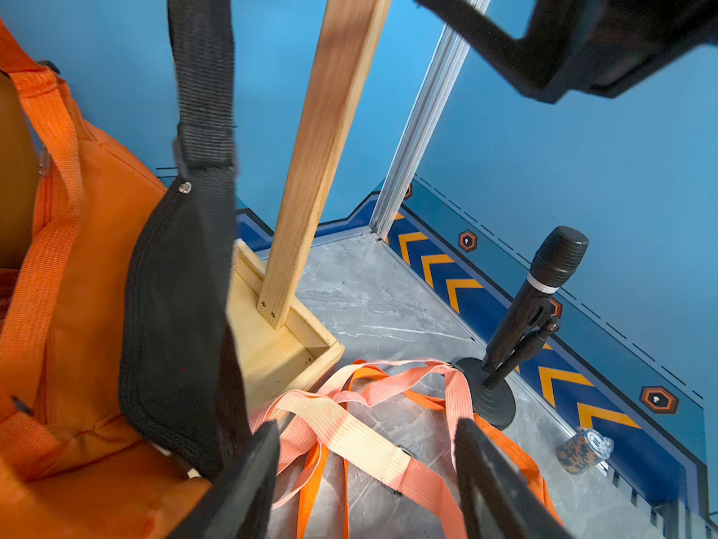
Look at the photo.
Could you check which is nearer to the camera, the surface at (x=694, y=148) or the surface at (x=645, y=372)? surface at (x=694, y=148)
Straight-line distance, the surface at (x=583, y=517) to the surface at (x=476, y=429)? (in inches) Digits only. 20.0
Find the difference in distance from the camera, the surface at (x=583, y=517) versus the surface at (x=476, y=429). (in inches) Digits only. 12.7
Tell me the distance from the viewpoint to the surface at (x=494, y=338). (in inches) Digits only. 17.3
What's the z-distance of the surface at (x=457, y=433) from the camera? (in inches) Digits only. 3.6
